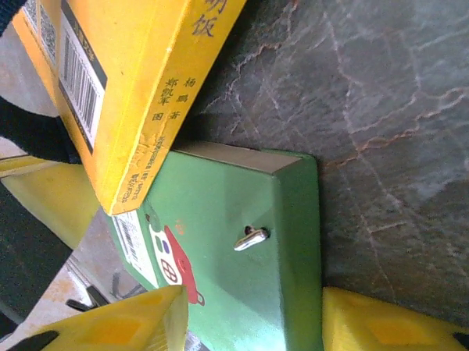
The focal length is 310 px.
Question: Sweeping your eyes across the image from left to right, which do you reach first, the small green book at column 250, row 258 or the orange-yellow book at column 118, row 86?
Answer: the orange-yellow book

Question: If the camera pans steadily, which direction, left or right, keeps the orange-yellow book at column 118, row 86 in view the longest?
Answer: left

